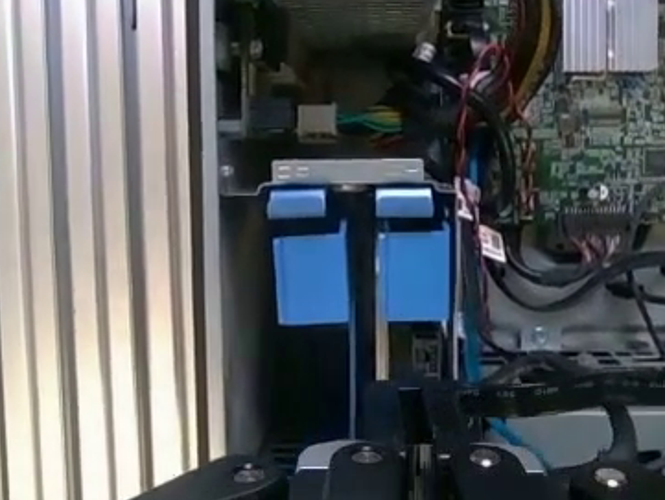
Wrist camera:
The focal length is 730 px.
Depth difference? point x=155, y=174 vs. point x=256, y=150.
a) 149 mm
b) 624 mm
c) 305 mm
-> a
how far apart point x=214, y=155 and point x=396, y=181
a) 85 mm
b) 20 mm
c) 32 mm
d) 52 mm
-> d
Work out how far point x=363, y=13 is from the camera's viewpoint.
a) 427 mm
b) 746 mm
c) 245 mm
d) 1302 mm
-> c
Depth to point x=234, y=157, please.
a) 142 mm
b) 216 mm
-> b
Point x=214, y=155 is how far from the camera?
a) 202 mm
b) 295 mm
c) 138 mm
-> a
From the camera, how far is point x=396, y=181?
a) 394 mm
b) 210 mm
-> b
